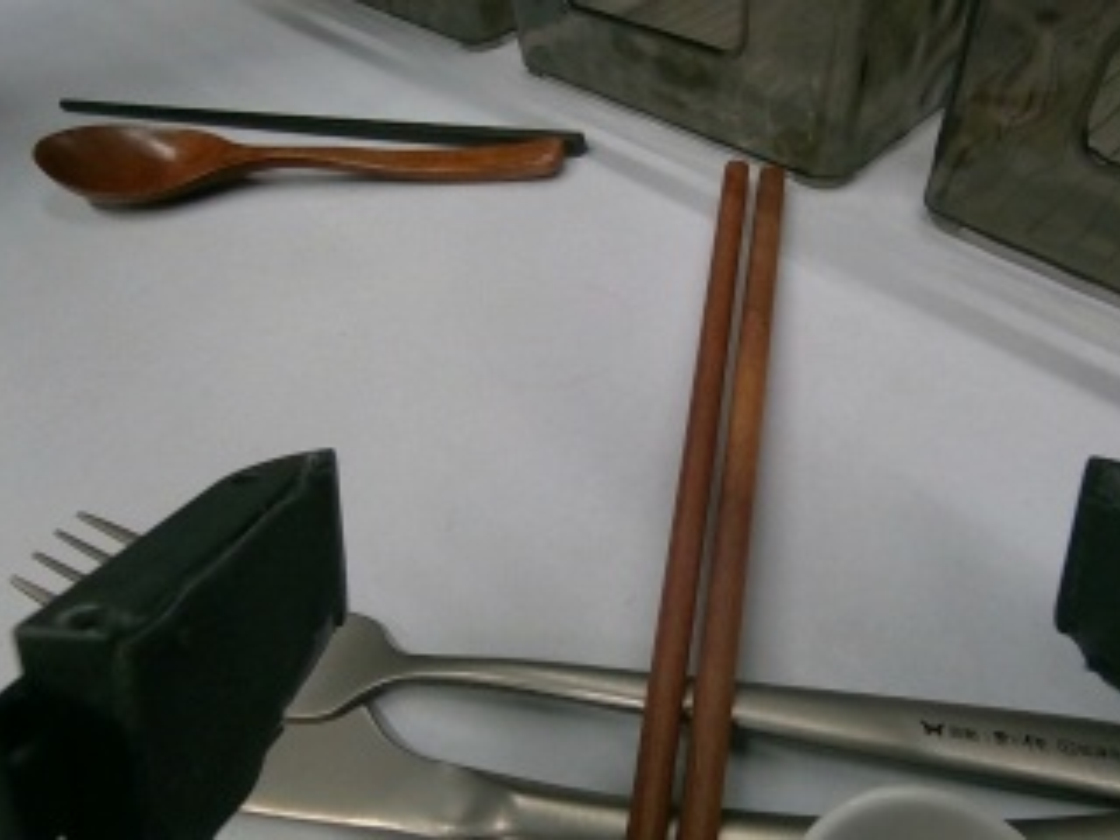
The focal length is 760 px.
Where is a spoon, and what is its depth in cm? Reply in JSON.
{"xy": [124, 166], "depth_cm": 25.5}
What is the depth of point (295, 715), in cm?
13.0
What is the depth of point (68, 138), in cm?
25.9
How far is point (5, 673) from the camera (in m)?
0.147
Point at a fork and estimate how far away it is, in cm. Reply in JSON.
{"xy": [1058, 754], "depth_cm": 11.7}
